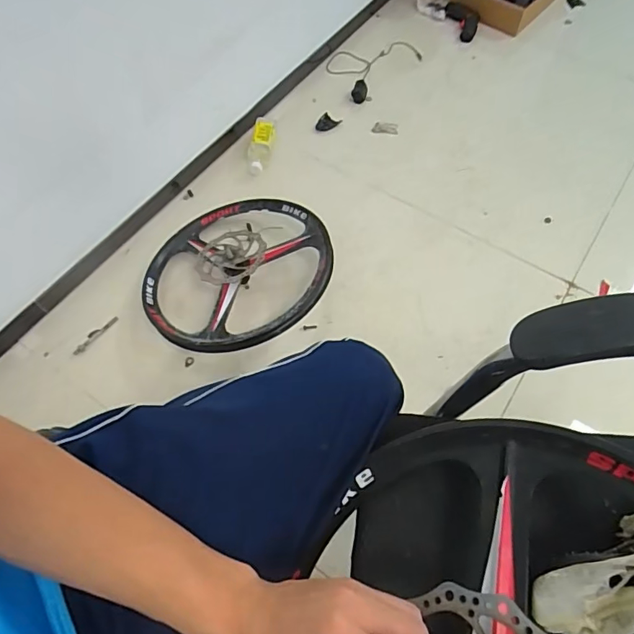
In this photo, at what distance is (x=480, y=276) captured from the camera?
3.632ft

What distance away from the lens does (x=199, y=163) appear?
1.33 metres

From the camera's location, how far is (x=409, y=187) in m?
1.27

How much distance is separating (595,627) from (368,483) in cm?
21.6

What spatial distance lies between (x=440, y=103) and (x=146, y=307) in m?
1.00

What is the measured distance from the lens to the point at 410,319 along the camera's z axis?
1100 mm

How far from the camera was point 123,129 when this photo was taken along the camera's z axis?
96.6 centimetres

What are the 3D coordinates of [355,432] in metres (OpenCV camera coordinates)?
(0.037, 0.110, 0.467)

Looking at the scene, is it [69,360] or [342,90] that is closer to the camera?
[69,360]

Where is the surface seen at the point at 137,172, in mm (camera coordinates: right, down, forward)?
(-411, -331, 1158)

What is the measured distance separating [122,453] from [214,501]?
8.9 centimetres

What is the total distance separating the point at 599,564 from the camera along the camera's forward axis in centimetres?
35.8

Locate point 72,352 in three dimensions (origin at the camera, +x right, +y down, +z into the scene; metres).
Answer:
(-0.519, 0.075, 1.074)

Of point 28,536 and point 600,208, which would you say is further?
point 600,208

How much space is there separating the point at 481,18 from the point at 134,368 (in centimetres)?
142.1

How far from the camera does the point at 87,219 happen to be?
104.5 cm

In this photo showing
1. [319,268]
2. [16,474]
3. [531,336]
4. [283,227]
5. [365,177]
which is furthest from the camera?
[365,177]

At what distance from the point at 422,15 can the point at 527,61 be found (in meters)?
0.39

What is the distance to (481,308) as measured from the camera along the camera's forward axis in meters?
1.06

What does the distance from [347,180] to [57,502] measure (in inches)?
45.07

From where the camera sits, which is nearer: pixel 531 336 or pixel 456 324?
pixel 531 336

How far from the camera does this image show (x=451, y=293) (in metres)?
1.11

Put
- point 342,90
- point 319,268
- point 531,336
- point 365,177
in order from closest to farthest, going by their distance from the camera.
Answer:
point 531,336, point 319,268, point 365,177, point 342,90
